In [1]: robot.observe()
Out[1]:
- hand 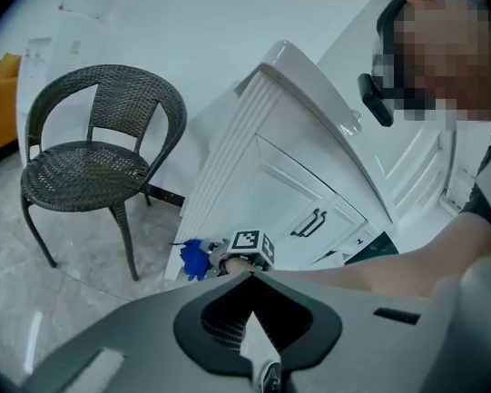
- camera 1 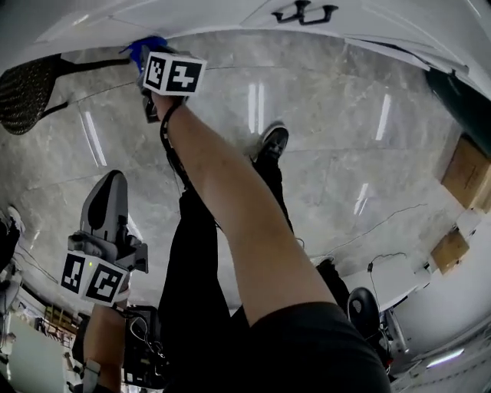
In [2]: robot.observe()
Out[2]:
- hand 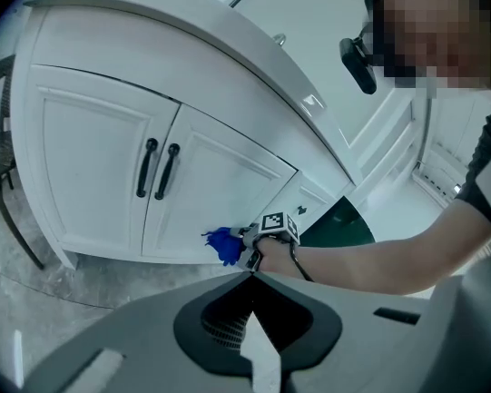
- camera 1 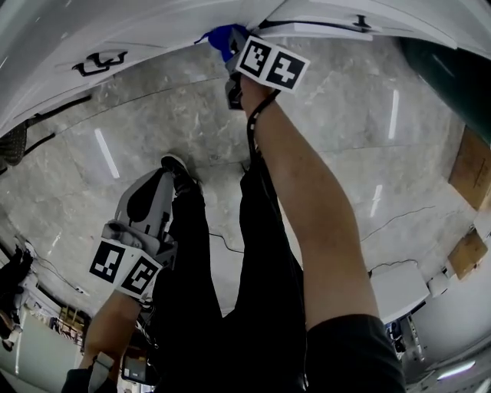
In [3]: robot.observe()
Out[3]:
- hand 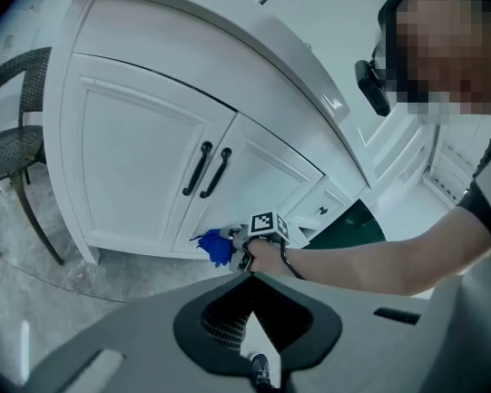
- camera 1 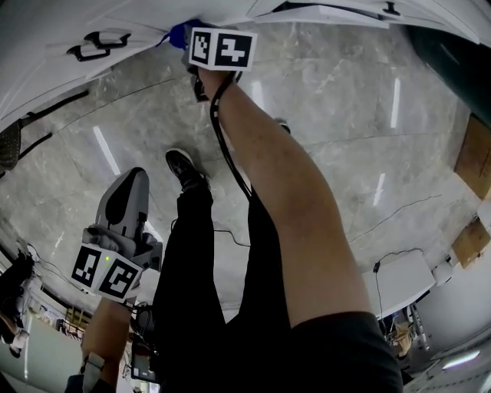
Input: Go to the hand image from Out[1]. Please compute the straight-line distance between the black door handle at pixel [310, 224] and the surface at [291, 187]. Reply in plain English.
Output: Close to 15 cm.
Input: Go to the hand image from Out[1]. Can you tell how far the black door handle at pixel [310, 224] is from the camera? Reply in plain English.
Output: 38 cm from the camera.
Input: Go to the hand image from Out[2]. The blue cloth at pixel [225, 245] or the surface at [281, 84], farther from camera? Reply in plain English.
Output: Looks like the blue cloth at pixel [225, 245].
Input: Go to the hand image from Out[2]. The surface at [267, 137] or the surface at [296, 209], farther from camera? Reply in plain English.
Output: The surface at [296, 209] sits farther back.
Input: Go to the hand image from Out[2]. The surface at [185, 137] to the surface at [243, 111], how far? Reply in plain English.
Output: Approximately 11 cm.
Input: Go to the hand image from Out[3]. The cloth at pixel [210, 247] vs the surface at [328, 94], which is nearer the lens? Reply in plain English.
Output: Should be the surface at [328, 94].
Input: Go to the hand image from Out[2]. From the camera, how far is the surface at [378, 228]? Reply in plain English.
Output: The depth is 222 cm.
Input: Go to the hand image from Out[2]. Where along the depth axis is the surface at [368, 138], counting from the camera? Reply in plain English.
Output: Around 118 cm.
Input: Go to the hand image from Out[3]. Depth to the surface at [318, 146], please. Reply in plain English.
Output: Close to 29 cm.
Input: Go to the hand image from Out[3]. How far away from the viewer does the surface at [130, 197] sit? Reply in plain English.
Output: It's 25 cm away.
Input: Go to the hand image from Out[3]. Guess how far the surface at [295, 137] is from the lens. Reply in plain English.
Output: 27 cm from the camera.
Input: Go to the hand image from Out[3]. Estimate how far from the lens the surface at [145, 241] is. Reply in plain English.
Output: It's 36 cm away.
